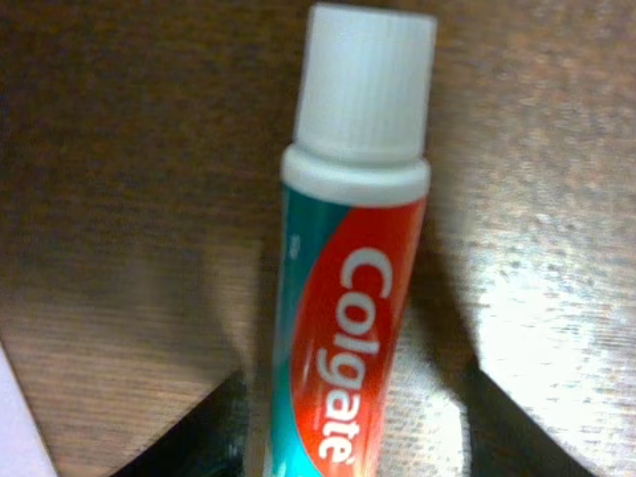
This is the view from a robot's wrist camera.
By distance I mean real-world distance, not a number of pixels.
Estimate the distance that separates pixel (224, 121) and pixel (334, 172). 1.1 inches
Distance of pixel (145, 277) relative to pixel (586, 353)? 3.7 inches
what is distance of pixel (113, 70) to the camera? 2.9 inches
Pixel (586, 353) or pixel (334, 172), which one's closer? pixel (334, 172)
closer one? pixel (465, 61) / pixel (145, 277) pixel (465, 61)
